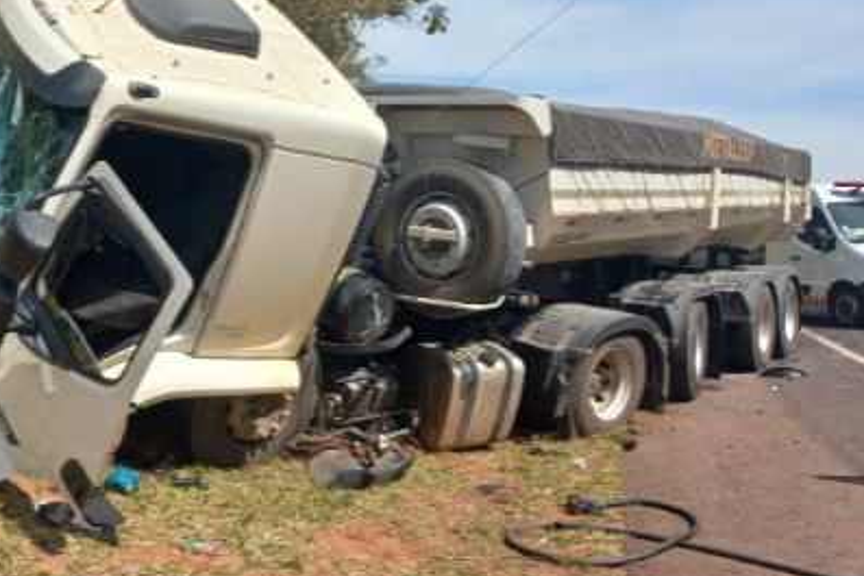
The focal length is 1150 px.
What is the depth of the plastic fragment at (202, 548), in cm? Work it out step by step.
Endpoints: (178, 544), (221, 549)
Physical size ≈ 19.4 cm
Size in pixels = √((221 - 178)² + (549 - 544)²) = 43 px
Depth = focal length × physical size / size in pixels = 1150 × 19.4 / 43 = 518.8 cm
